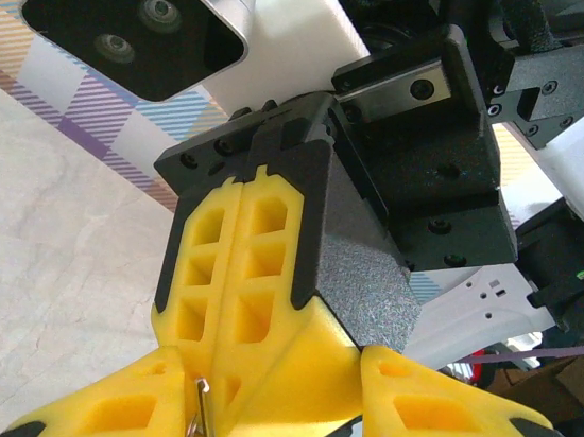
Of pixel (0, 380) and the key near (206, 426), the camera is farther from pixel (0, 380).
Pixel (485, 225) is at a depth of 11.8 centimeters.
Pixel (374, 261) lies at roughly 10.2 centimeters from the camera.
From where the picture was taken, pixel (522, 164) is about 64.3 centimeters away.
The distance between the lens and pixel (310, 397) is 8.2 centimeters.
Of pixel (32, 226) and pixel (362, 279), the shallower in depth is pixel (362, 279).
